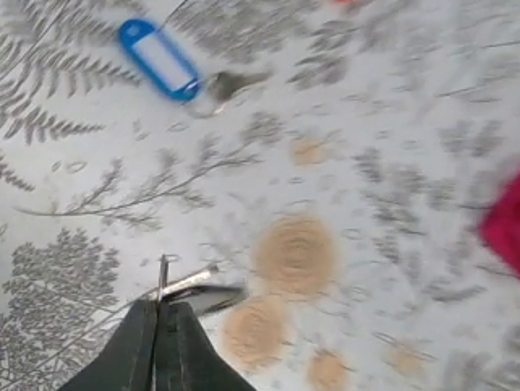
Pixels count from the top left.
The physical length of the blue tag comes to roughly 4.9 centimetres.
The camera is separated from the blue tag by 29.9 centimetres.
